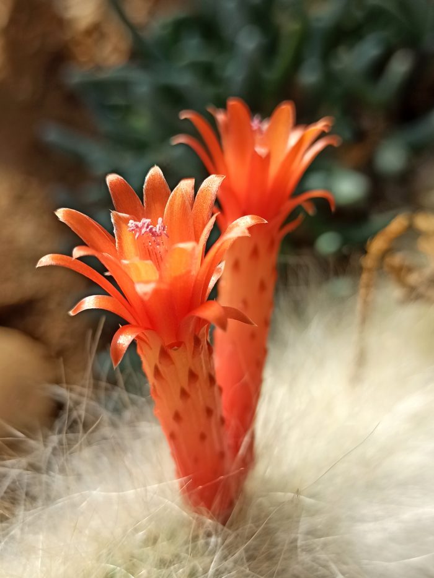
(1) What's farther from the viewpoint: the pointed orange petal at (238, 145) or the curled orange petal at (103, 305)? Answer in JSON.
Solution: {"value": "pointed orange petal"}
(2) I'd like the distance from the camera to the pink stamen at (147, 228). (Unit: centimeters) Answer in JSON.
Solution: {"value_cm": 14.5}
(3) Guess how far the spot at pixel (237, 119) is from the lens. (Unit: centimeters) Answer in JSON.
Solution: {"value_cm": 16.6}
(4) Quick sanity check: the spot at pixel (425, 483) more than 30 cm out from the camera? Answer in JSON.
Solution: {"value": false}
(5) Distance of the spot at pixel (316, 379) from the lens, in centimeters? Answer in JSON.
Solution: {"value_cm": 21.5}
(6) What's the camera's distance to the spot at pixel (433, 351), in centimeters? Answer in JSON.
Solution: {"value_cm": 22.2}
(7) Measure the pointed orange petal at (238, 145) to the pink stamen at (147, 228), straight line. (Unit: centimeters) Answer in JSON.
Solution: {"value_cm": 3.2}
